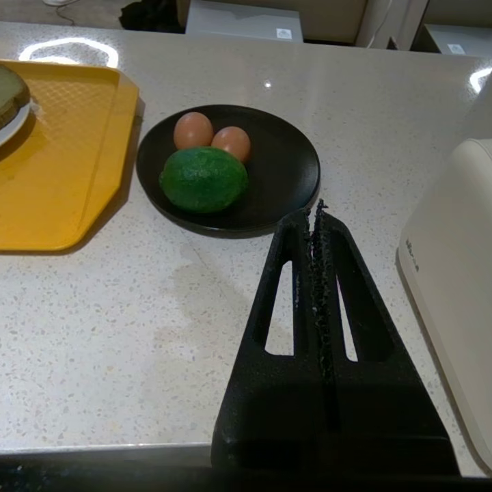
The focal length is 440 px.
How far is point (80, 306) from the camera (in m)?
0.38
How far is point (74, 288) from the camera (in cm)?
39.3
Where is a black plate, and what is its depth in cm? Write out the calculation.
Location: (282, 165)
Edges: (136, 166), (320, 170)
Size in the image = sqrt((320 - 136)^2 + (170 - 166)^2) = 184 px
Actual size ≈ 20.0 cm
Depth = focal length * actual size / size in the image = 440 * 20.0 / 184 = 47.8 cm
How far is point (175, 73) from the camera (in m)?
0.60
